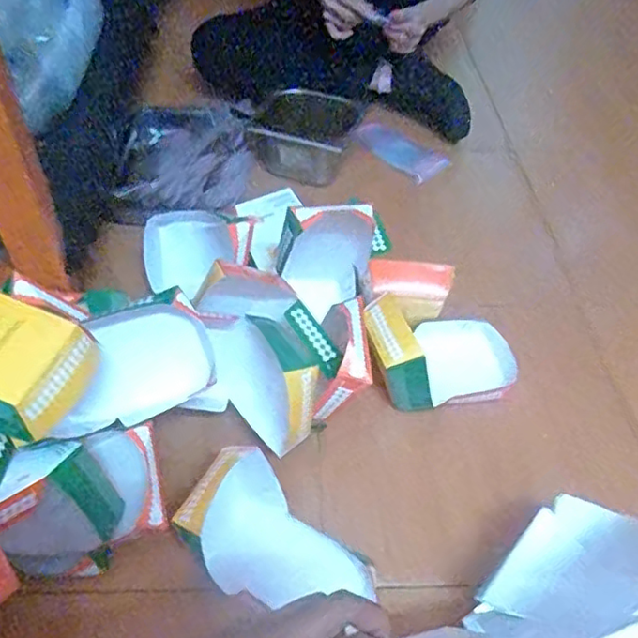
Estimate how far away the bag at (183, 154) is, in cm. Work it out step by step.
Opposite edges: (120, 160), (253, 160)
Real size ≈ 22.9 cm
Size in pixels = 253 - 120 = 133 px
Focal length ≈ 610 px
Distance = focal length × real size / size in pixels = 610 × 22.9 / 133 = 105.0 cm
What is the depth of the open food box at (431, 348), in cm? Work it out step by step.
Opposite edges: (372, 351), (512, 351)
Real size ≈ 17.6 cm
Size in pixels = 512 - 372 = 140 px
Distance = focal length × real size / size in pixels = 610 × 17.6 / 140 = 76.7 cm
